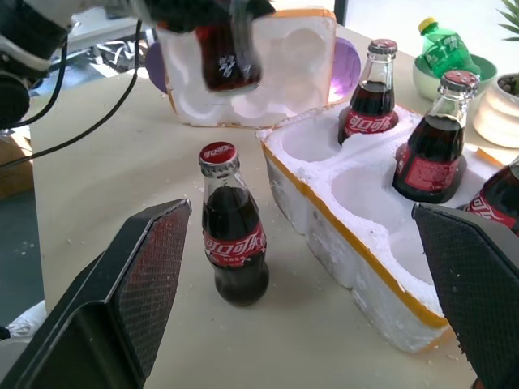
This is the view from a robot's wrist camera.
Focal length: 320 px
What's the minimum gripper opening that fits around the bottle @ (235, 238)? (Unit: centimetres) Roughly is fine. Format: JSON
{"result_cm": 5}
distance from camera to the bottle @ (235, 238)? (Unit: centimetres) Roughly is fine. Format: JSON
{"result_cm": 26}
